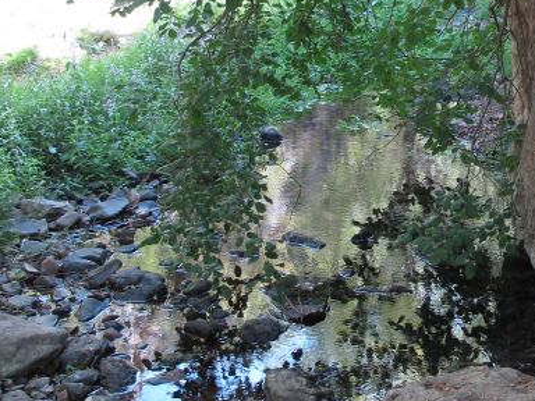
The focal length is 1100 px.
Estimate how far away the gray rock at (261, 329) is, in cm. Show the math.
Endpoints: (237, 329), (285, 329)
Actual size ~ 27.5 cm
Size in pixels = 285 - 237 = 48 px
Distance = focal length * actual size / size in pixels = 1100 * 27.5 / 48 = 630.2 cm
